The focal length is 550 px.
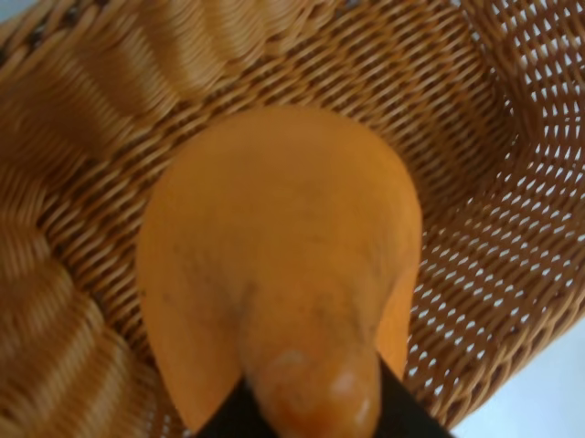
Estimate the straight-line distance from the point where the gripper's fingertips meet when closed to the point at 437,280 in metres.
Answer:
0.150

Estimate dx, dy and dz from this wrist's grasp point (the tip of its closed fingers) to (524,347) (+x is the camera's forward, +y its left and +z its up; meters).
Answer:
(0.094, -0.085, -0.019)

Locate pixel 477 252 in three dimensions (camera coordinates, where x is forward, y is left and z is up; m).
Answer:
(0.265, -0.085, -0.015)

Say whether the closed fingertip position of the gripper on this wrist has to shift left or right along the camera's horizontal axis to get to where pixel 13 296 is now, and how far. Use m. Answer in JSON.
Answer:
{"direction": "left", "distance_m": 0.109}

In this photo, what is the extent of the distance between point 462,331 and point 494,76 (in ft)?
0.464

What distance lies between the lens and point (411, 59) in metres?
0.280

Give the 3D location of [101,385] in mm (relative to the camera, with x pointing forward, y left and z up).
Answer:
(223, 79, -65)

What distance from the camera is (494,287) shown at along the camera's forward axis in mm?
244

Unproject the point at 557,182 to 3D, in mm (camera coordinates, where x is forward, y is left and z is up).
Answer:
(277, -128, 20)

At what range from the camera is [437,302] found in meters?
0.250

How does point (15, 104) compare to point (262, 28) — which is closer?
point (15, 104)

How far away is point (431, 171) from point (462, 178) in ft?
0.062

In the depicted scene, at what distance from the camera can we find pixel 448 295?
0.823 ft

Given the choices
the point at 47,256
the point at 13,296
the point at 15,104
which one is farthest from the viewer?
the point at 47,256

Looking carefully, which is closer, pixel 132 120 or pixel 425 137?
pixel 132 120

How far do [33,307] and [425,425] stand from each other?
179 mm

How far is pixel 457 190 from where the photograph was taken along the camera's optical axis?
295 millimetres

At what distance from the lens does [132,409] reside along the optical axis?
0.760 ft

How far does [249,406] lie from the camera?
0.085 metres

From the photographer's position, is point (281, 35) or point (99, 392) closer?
point (99, 392)

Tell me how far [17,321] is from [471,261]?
19.3cm

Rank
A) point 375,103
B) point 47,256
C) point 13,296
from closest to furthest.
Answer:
point 13,296
point 47,256
point 375,103

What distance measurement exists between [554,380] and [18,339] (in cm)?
29.0

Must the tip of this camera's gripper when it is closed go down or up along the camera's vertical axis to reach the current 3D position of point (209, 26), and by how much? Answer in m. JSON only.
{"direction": "up", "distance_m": 0.104}

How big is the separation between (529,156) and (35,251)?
0.797 feet

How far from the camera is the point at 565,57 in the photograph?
267 millimetres

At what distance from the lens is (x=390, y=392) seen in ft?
0.293
